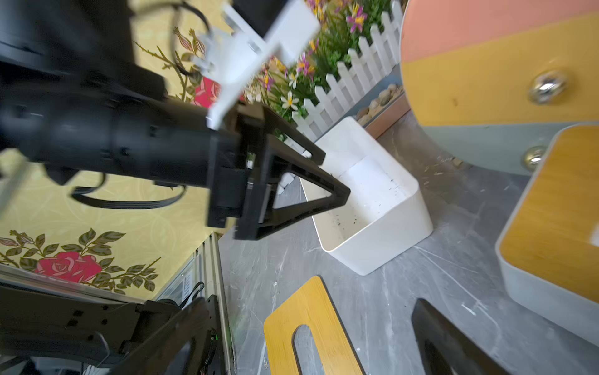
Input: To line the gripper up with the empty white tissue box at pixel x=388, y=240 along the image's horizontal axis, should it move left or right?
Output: right
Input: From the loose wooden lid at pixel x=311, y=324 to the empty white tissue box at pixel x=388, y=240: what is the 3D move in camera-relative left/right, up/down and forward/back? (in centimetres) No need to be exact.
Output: 9 to the right; 12 up; 4 back
